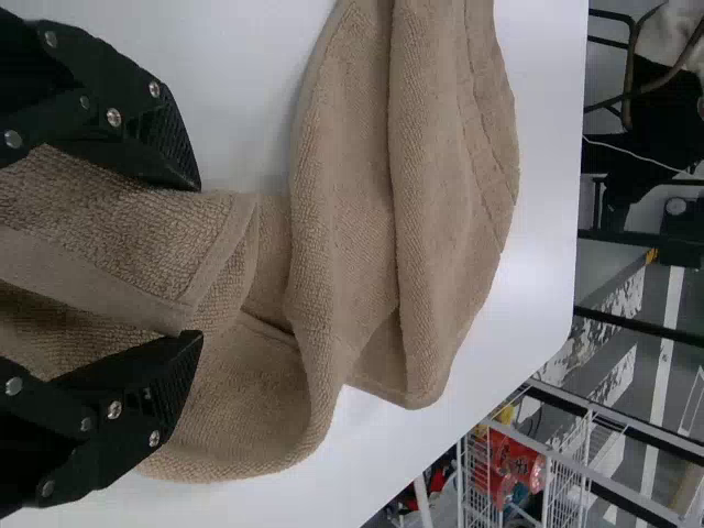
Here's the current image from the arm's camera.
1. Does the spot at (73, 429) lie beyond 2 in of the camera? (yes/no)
Yes
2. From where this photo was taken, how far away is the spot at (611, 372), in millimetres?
Estimated at 3469 mm.
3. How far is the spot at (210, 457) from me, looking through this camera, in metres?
I'd say 0.218 m.
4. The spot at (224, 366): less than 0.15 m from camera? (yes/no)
No
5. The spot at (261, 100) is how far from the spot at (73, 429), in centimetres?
About 18.4 cm, straight-line.
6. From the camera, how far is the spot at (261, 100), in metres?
It's roughly 0.236 m from the lens.
